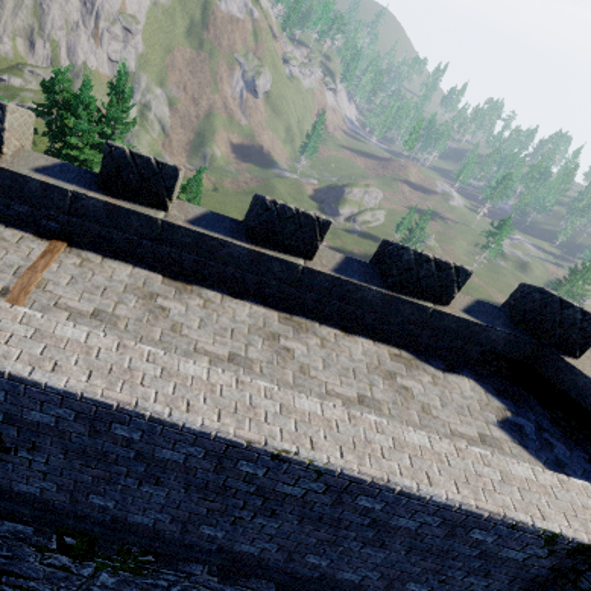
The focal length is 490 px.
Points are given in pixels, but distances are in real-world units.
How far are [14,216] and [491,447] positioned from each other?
9.20 m

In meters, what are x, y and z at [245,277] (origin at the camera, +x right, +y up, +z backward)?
(-0.98, 0.36, -9.10)

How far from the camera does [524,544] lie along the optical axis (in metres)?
6.65

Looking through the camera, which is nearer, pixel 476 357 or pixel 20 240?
pixel 20 240

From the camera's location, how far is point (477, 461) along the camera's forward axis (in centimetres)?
688

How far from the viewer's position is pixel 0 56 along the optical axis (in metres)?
64.4

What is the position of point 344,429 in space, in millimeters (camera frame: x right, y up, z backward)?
(560, -1641, -6267)

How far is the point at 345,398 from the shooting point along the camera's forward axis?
27.4 feet

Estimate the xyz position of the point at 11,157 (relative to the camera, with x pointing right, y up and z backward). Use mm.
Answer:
(-4974, 2423, -7790)

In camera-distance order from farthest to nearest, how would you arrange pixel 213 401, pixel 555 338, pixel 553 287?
1. pixel 553 287
2. pixel 555 338
3. pixel 213 401

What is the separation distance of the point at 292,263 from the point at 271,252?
44cm

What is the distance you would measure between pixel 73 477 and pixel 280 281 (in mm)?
4860

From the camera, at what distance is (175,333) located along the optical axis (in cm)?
776

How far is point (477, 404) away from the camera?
9.75 meters

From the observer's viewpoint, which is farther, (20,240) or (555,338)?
(555,338)

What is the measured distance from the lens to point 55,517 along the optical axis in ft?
20.6

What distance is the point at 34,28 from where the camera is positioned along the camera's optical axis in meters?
67.8

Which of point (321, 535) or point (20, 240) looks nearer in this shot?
point (321, 535)

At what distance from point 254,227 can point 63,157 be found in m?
37.3

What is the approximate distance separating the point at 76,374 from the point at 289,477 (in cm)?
273

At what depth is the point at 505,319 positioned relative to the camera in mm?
10624

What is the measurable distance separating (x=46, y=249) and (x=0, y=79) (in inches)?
2891

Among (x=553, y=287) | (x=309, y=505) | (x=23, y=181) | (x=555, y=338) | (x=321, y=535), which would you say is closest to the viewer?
(x=309, y=505)
